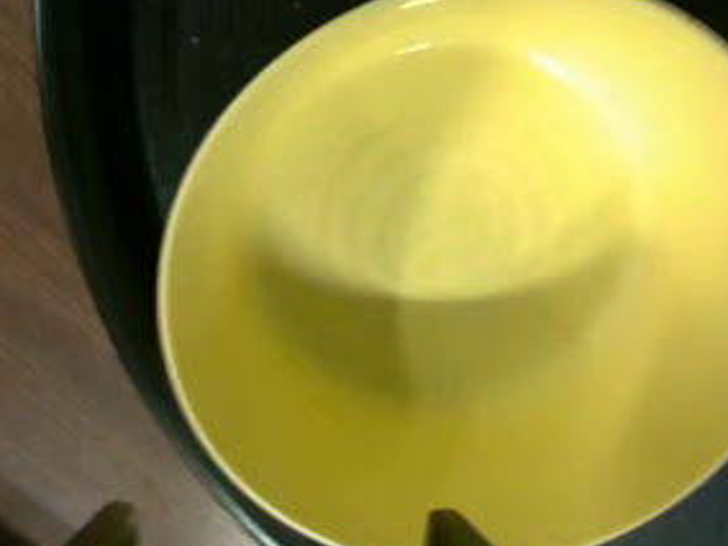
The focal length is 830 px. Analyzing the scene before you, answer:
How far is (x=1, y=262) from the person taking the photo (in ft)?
0.66

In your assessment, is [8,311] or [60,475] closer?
[8,311]

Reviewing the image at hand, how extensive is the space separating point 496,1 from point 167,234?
0.248 feet

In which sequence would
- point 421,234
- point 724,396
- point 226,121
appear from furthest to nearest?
point 421,234 > point 724,396 > point 226,121

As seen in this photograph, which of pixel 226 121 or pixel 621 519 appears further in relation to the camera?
pixel 621 519

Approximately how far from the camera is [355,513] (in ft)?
0.59

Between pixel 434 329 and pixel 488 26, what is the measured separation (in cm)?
7.4

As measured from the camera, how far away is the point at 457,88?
183 millimetres

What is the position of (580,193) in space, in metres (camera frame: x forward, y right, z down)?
(0.192, 0.048, -0.018)

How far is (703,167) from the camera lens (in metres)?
0.17

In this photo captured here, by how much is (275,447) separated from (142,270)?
49 millimetres

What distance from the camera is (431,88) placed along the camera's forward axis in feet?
0.60

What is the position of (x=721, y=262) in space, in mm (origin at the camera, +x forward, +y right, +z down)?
(174, 71, -2)

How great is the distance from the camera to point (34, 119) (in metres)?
0.19

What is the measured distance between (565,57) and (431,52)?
27 mm

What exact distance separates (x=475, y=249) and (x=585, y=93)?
0.141ft

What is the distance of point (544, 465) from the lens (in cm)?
19.2

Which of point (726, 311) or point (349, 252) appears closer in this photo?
point (726, 311)

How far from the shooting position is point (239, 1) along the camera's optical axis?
178 millimetres

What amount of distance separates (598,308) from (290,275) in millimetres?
71

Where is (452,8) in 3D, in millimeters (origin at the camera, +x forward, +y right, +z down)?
(160, 17, -51)

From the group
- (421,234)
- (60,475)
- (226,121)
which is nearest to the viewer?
(226,121)

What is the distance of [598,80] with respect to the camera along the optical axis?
17.5 cm
